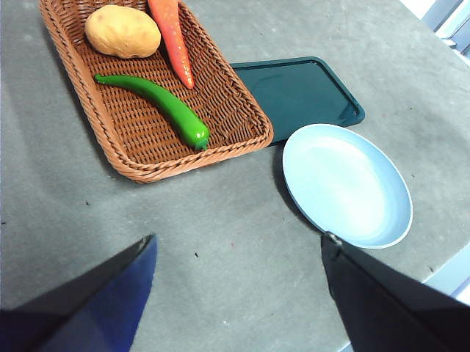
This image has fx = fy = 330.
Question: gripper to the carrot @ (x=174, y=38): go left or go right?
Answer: Left

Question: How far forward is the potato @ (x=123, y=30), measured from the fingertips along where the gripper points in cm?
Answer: 33.3 cm

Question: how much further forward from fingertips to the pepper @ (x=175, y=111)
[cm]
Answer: 27.9 cm

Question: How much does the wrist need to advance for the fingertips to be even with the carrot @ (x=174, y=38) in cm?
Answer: 36.7 cm

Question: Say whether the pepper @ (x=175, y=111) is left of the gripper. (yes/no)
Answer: Yes

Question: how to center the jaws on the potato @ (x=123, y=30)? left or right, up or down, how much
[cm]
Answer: Left by 14.4 cm; up by 9.5 cm

